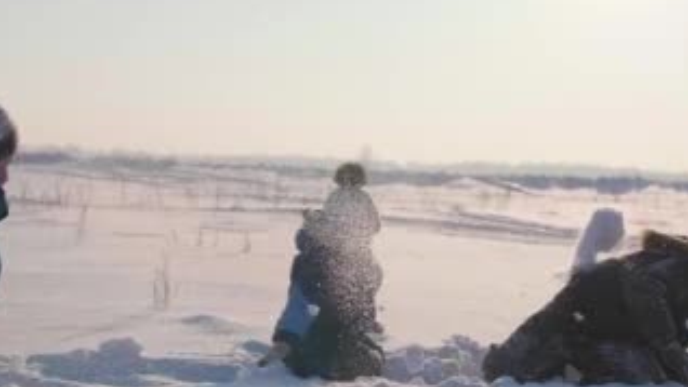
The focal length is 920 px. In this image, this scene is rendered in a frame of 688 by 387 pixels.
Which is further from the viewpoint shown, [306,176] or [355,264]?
[306,176]

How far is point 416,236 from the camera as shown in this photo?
16.7 metres

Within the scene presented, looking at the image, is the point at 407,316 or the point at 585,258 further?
the point at 407,316

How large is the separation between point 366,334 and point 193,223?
40.3ft

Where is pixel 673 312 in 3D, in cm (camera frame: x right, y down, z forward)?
(165, 60, 469)

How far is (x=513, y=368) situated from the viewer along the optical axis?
4.70m

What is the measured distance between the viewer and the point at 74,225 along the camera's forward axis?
14.0m

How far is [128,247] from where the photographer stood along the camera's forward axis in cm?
1184

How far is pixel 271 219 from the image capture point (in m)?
19.4

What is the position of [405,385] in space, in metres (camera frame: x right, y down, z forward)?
(0.30, 0.95, 4.52)

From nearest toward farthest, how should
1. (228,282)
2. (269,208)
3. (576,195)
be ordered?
(228,282)
(269,208)
(576,195)

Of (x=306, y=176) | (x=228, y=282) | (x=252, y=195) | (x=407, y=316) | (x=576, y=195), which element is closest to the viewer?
(x=407, y=316)

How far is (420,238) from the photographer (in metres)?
16.3

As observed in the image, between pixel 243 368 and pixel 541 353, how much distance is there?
157cm

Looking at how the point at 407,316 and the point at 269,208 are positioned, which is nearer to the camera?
the point at 407,316

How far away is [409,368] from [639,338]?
127 centimetres

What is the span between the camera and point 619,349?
4.54 m

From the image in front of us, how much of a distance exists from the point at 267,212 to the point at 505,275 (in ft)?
35.2

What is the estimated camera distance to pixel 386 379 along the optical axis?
4.89 metres

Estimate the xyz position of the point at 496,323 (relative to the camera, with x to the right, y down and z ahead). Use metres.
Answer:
(1.23, 1.05, 7.49)

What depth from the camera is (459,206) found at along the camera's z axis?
2776 centimetres

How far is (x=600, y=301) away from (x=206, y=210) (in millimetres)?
16936

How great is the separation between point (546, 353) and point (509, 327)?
8.90ft
